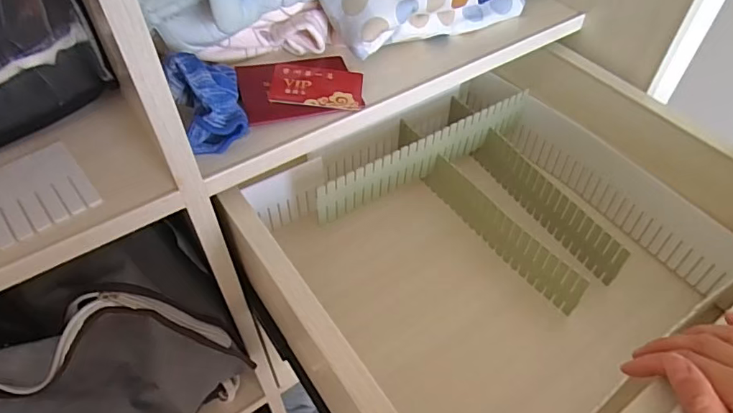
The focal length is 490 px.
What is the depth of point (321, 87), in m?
0.47
